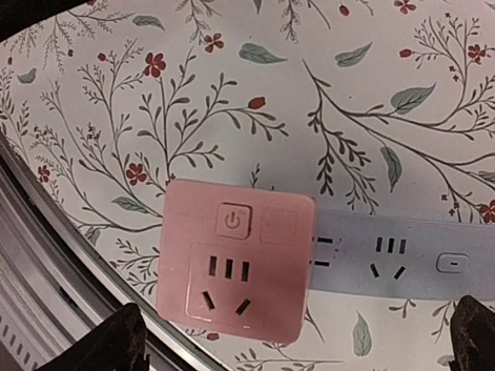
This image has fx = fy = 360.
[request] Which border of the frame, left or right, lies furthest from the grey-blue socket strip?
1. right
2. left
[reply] 2. left
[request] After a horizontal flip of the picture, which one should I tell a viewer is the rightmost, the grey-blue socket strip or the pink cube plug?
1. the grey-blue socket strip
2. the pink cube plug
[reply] 2. the pink cube plug
